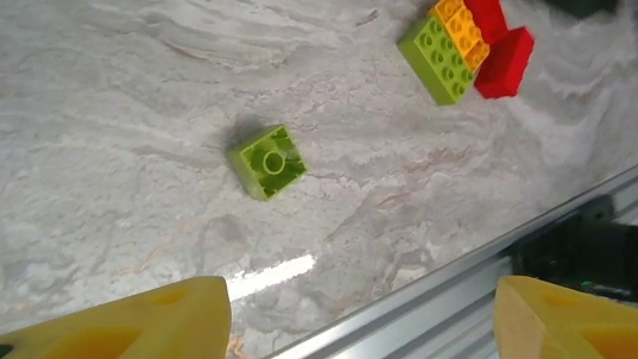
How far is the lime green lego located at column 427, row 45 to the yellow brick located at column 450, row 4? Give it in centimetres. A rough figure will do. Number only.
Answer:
5
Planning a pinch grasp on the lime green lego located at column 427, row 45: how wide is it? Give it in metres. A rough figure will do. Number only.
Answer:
0.04
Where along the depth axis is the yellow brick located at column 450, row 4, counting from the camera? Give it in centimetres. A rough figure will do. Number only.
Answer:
36
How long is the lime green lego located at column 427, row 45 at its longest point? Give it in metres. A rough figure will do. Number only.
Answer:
0.06
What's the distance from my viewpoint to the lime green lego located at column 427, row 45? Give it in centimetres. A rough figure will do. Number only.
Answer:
34
